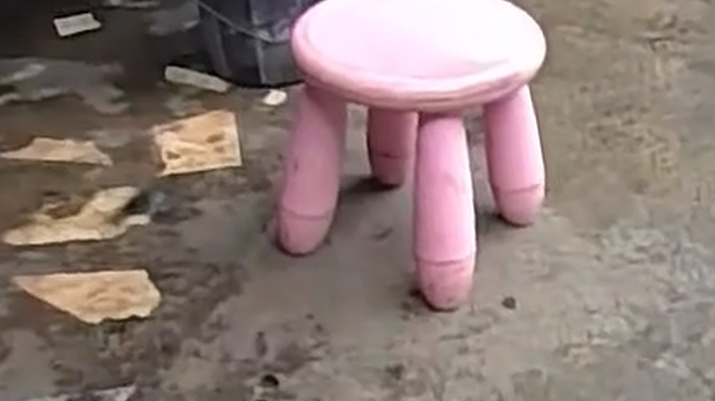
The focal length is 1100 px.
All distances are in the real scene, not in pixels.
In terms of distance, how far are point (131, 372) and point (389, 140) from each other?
45.8 centimetres

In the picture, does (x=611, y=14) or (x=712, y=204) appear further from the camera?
(x=611, y=14)

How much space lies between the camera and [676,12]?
200.8 cm

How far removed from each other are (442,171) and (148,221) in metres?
0.44

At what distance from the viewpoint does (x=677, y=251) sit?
4.487 ft

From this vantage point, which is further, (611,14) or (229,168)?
(611,14)

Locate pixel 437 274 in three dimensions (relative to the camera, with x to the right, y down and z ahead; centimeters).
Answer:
(9.2, 8.3, 125.1)

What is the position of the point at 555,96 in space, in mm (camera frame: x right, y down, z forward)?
(313, -164, 1721)

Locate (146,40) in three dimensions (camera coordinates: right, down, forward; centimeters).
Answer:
(-37.6, -28.6, 197.0)

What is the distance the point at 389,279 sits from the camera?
4.354ft

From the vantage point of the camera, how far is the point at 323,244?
1380 mm

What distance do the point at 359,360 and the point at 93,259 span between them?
388 mm

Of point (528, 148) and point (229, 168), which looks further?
point (229, 168)

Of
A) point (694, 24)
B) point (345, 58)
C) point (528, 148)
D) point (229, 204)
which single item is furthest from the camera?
point (694, 24)

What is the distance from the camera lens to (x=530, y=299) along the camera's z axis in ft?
4.25

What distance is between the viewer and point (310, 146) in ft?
4.40

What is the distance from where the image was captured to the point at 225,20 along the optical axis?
5.571 ft

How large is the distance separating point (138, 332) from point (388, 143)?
1.354ft

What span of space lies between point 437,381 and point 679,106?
0.74 meters

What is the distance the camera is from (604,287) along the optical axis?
1.31 meters

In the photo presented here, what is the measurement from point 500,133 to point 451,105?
15.2 cm

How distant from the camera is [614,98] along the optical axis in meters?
1.72

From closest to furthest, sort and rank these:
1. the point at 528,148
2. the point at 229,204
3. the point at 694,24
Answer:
the point at 528,148, the point at 229,204, the point at 694,24
